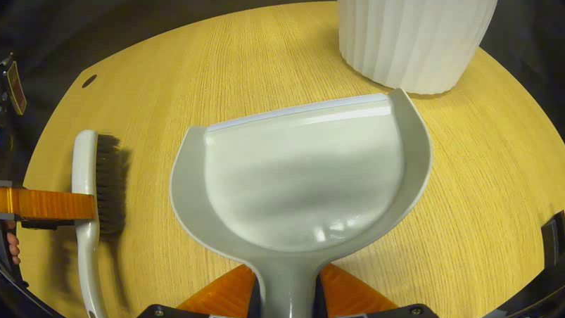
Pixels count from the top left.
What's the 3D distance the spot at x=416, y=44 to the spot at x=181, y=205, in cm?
Roughly 25.2 cm.
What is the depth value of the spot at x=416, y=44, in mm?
I'd estimate 157 mm.
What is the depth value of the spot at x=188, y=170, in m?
The camera is 0.171 m from the spot at x=188, y=170.
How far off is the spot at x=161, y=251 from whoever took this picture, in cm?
Depth: 17.2 cm.
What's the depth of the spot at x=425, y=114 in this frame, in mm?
About 209 mm.
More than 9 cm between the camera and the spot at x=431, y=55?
Yes
